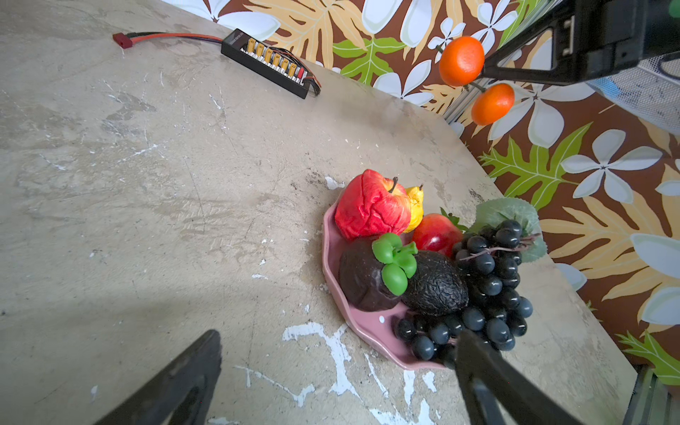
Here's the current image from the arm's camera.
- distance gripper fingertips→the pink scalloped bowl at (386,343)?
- About 14.0 cm
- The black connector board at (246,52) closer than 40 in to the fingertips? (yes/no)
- Yes
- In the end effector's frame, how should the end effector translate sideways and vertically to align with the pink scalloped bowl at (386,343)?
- Right by 4.3 cm, then down by 10.8 cm
